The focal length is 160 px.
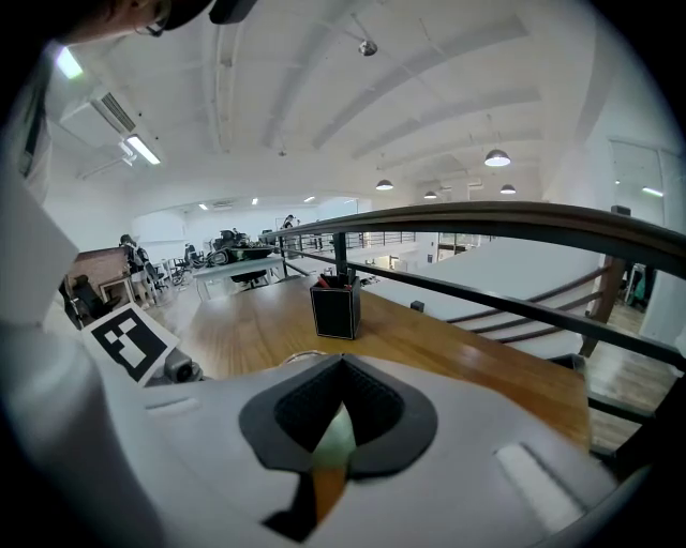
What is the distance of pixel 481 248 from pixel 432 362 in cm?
194.0

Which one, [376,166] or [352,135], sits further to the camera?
[376,166]

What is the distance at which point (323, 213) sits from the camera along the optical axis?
5574 millimetres

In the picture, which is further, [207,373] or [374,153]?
[374,153]

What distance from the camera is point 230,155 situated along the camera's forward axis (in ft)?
11.369

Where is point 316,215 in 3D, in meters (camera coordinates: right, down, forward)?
(-0.860, -2.155, 5.663)

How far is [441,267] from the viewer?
1.852m

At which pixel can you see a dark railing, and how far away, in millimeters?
(482, 226), 293 millimeters

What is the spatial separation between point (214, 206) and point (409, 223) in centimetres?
631.3

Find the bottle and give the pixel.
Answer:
(340, 434)

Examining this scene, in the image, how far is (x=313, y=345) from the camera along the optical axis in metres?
0.339

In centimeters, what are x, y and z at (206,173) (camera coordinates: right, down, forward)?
(-384.3, -290.1, 339.9)

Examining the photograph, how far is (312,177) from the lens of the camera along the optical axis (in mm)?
4638

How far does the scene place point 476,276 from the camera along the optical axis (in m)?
1.406

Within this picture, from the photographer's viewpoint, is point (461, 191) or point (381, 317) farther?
point (461, 191)

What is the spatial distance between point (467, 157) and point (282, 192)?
5903 mm

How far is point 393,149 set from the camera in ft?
13.330

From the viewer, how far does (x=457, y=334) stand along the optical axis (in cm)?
31.2

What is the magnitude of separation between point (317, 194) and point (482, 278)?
496.5 cm
